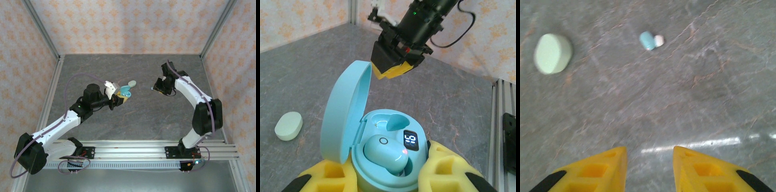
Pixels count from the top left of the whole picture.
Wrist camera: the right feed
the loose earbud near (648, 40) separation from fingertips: 125 millimetres
